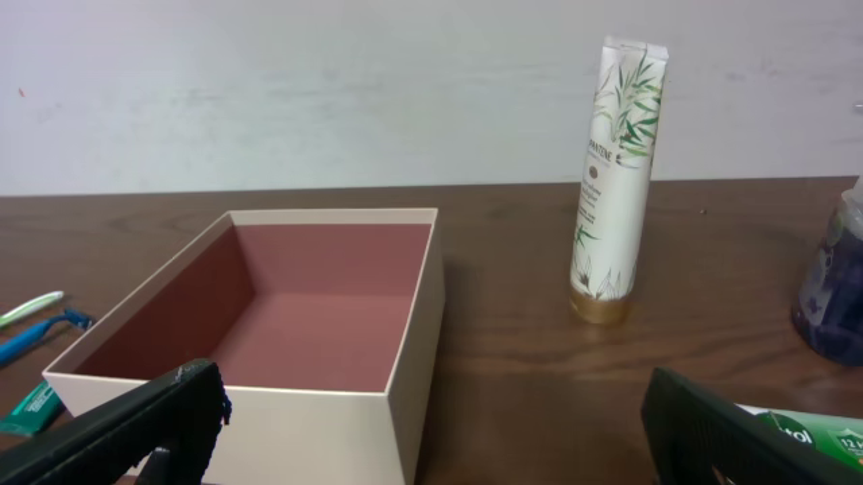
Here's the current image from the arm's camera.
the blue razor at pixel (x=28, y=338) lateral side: Left.
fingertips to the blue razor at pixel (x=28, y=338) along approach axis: 9.1 inches.
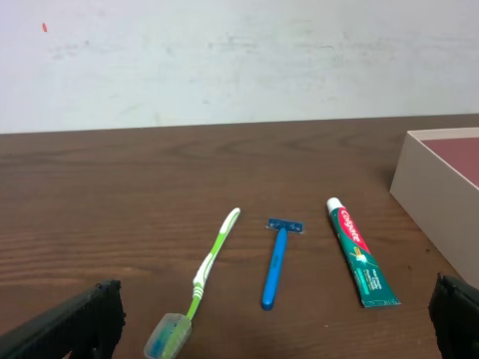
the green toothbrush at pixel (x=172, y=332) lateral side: Left.
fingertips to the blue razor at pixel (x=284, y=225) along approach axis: 9.2 inches.
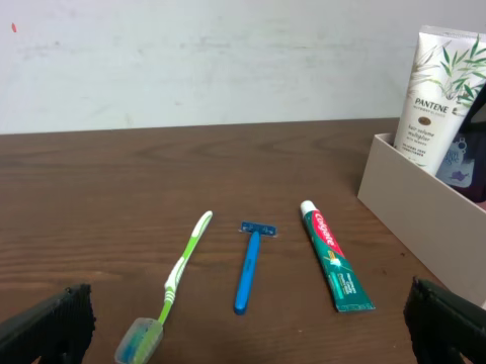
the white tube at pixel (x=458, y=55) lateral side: Right.
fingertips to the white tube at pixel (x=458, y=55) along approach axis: 9.6 inches.
